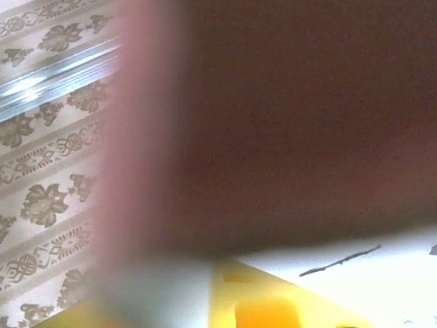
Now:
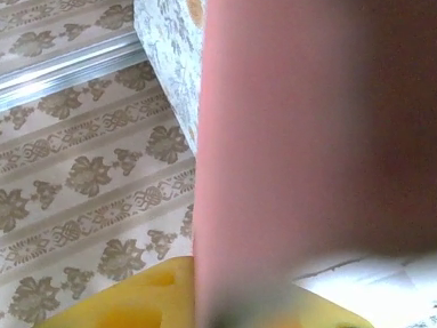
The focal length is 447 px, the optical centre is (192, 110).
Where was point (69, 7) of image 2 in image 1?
out of view
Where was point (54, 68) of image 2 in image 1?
[80, 62]
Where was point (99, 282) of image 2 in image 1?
hidden
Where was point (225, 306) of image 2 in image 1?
on the gripper
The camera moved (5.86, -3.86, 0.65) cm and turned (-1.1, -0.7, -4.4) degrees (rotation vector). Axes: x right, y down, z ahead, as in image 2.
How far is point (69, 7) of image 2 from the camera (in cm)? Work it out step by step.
Match in image 1: out of view, so can't triangulate
Estimated depth ≈ 63.7 cm
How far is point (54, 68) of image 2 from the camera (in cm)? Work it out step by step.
Match in image 1: (80, 62)
Lens distortion: small
Without the rotation = (80, 62) rotated by (1.1, 0.7, 4.4) degrees = (90, 45)
Parallax in x = 90 - 54 = 36 px
Pixels from centre = 90 - 192 = -102 px
Depth = (focal length · move right - pixels from centre · move ahead) / parallax = (447 · 5.86 - (-102) · 0.65) / 36 = (2619.42 - (-66.3)) / 36 = 2685.72 / 36 = 74.6 cm
